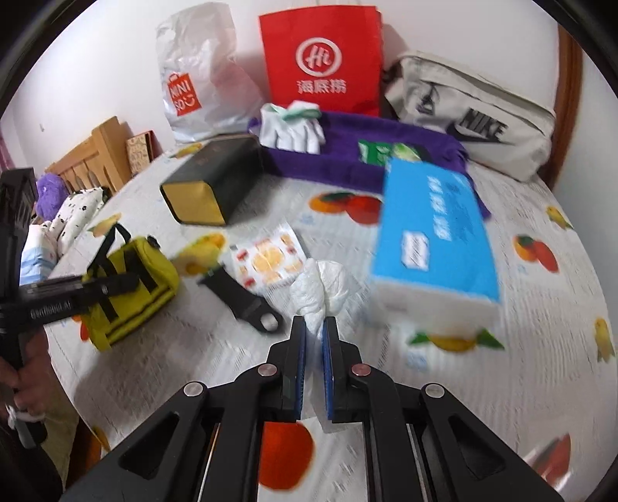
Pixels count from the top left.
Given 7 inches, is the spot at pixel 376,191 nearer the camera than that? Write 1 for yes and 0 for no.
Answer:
0
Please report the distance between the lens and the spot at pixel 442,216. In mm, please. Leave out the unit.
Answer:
151
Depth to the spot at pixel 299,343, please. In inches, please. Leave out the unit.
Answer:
3.7
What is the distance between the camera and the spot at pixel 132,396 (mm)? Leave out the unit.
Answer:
127
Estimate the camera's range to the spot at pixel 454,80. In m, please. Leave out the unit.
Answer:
0.265
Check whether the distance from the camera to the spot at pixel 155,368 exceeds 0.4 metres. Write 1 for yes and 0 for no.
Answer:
0
